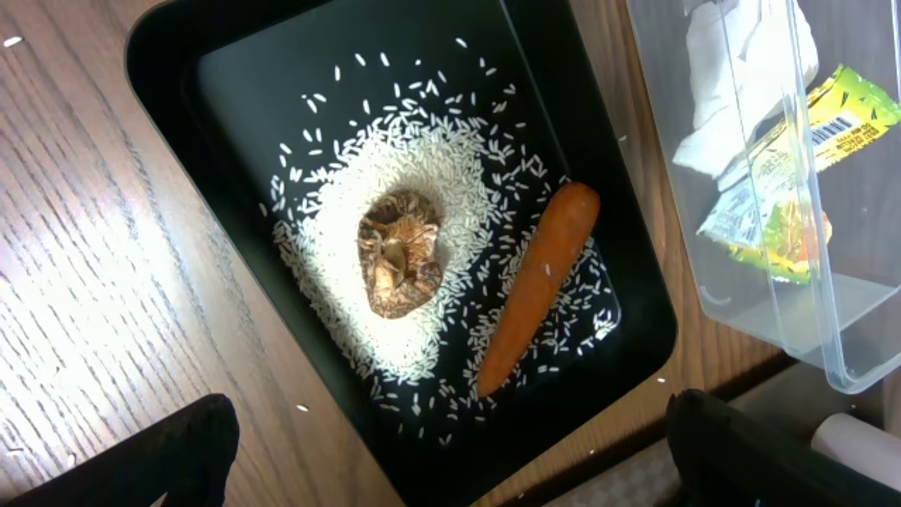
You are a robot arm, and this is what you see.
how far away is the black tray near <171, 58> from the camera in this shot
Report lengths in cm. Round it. 19 centimeters
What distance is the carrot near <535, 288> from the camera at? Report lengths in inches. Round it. 10 inches
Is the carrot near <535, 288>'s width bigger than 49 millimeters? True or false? false
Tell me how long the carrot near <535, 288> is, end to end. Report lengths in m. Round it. 0.14 meters
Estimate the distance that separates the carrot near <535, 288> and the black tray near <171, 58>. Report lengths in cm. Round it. 21 centimeters
